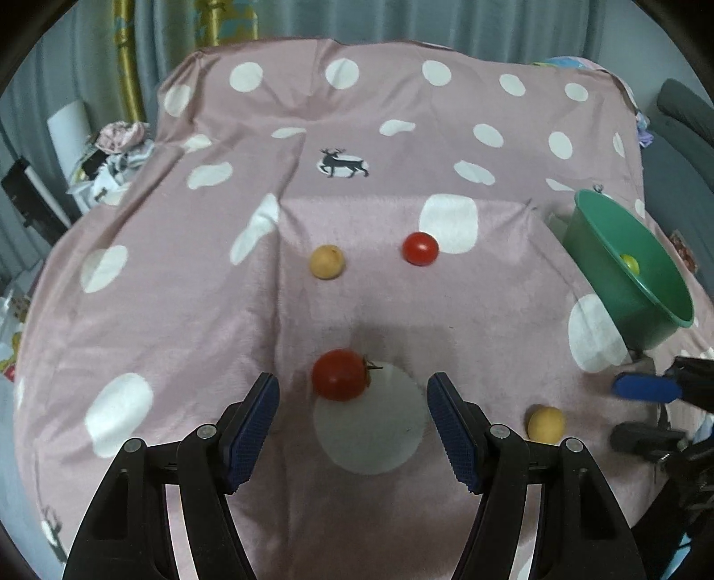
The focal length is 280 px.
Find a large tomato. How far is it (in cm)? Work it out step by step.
Position in the image: (340, 374)
Opposite edges: (311, 380), (368, 370)
Size in pixels = sqrt((368 - 311)**2 + (380 - 370)**2) = 58 px
Physical size ~ 3.2 cm
Depth = focal length * physical size / size in pixels = 280 * 3.2 / 58 = 15.4 cm
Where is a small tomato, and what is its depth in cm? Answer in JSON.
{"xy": [420, 249], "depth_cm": 21.7}
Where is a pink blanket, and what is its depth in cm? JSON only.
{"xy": [188, 312], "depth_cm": 18.7}
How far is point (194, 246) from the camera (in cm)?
23.2
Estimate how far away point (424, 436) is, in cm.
14.5
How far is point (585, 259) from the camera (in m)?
0.19
